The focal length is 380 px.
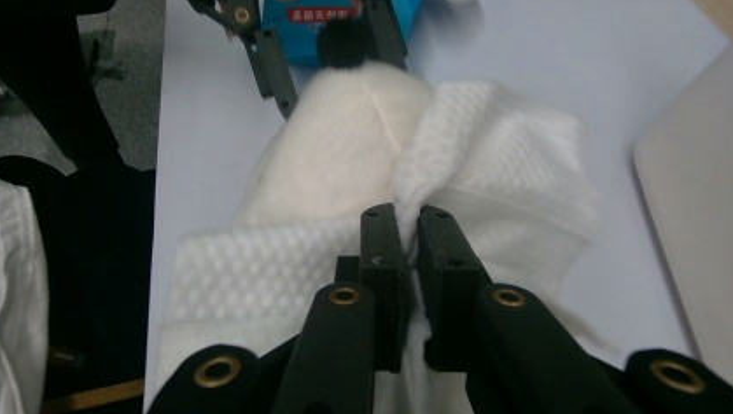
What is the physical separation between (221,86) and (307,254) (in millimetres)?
231

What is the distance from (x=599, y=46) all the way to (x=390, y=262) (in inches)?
14.35

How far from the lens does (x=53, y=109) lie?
0.41 metres

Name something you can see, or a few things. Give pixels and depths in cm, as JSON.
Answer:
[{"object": "white waffle cloth", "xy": [485, 182], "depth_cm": 12.9}]

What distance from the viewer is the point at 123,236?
31.8cm

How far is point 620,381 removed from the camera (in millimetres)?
55

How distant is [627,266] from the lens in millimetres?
243

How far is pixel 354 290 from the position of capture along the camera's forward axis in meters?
0.07

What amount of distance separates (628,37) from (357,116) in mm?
326

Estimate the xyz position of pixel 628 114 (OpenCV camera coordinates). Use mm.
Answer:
(210, -74, 302)

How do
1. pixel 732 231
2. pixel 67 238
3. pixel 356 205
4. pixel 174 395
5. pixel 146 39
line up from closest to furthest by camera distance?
1. pixel 174 395
2. pixel 356 205
3. pixel 732 231
4. pixel 67 238
5. pixel 146 39

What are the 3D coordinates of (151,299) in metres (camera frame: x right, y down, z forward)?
(-0.128, 0.055, 0.224)

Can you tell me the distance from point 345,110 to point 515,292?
0.371ft

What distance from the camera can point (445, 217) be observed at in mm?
104

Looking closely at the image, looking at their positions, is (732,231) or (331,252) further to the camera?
(732,231)

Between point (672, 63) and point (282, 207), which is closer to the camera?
point (282, 207)

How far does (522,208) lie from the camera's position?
13.6cm

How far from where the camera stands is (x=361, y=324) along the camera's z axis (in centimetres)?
6.2
